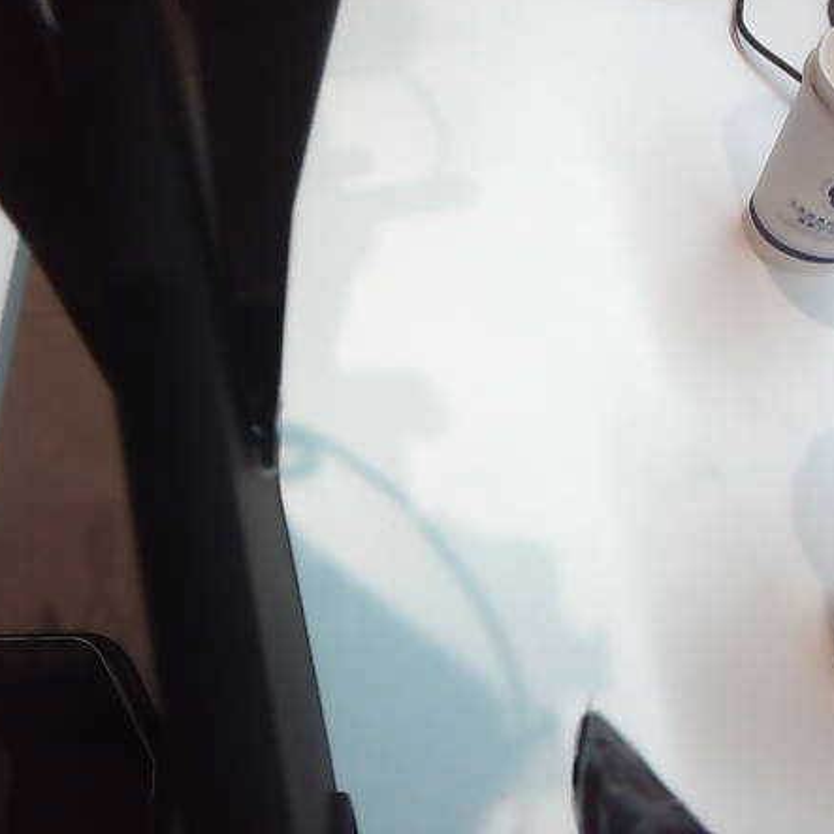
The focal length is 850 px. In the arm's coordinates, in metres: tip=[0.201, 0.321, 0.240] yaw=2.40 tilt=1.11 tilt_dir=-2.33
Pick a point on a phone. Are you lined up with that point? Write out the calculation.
Phone: pixel (213, 307)
Spot straight below the gripper: (266, 712)
Offset right in the picture ≈ -0.007 m
Offset up in the picture ≈ 0.037 m
Picture right, in the arm's axes = (cos(yaw), sin(yaw)) = (cos(2.40), sin(2.40)) = (-0.737, 0.675)
Picture up, in the arm's axes = (-sin(yaw), cos(yaw)) = (-0.675, -0.737)
Move = offset right * picture right + offset up * picture up = -0.007 * (-0.737, 0.675) + 0.037 * (-0.675, -0.737) = (-0.020, -0.032) m
Target = tip + move = (0.201, 0.321) + (-0.020, -0.032) = (0.181, 0.289) m
Distance to move = sqrt((-0.020)^2 + (-0.032)^2) = 0.038 m
Lined up (within 0.02 m)? 0.038 >= 0.02, so no
